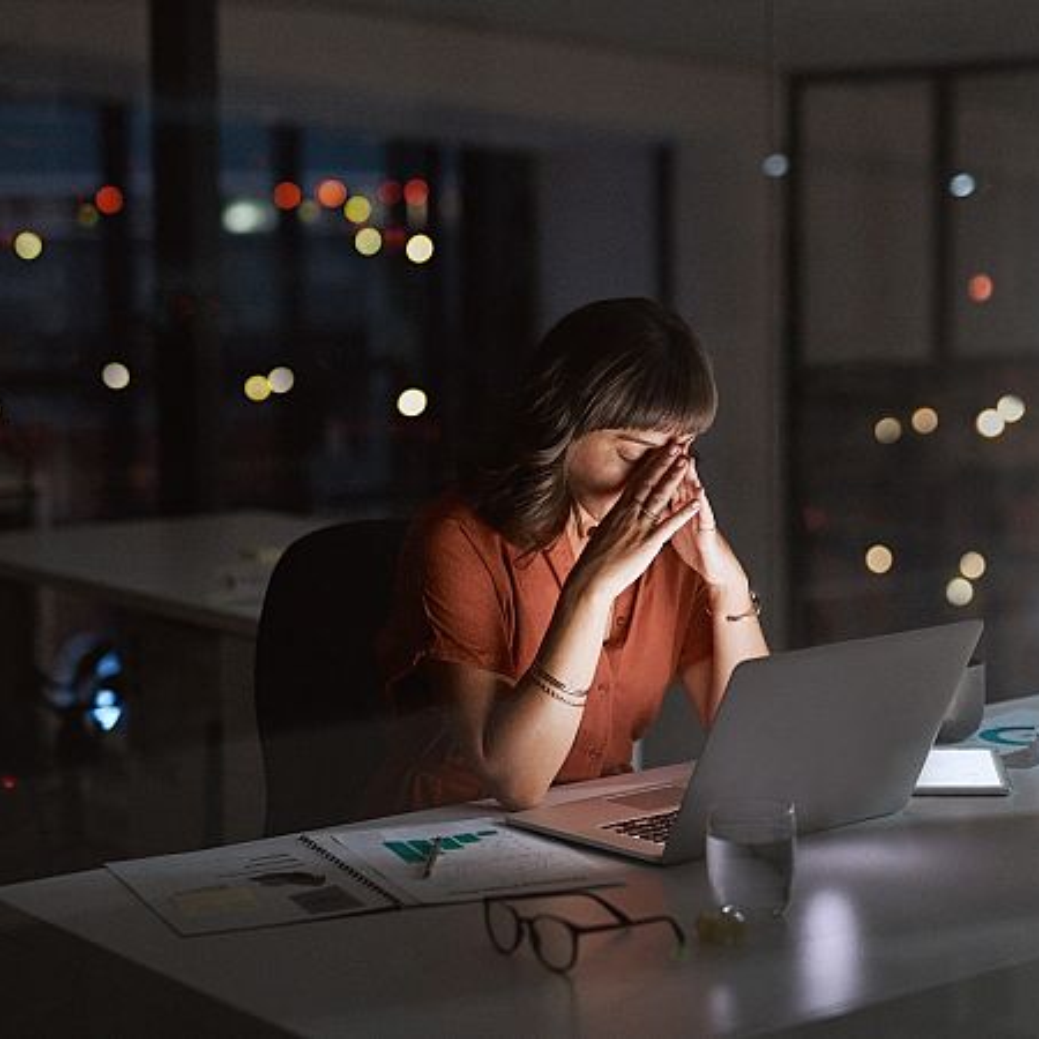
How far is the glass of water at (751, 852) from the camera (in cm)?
162.6
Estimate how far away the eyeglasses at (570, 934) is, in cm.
160.4
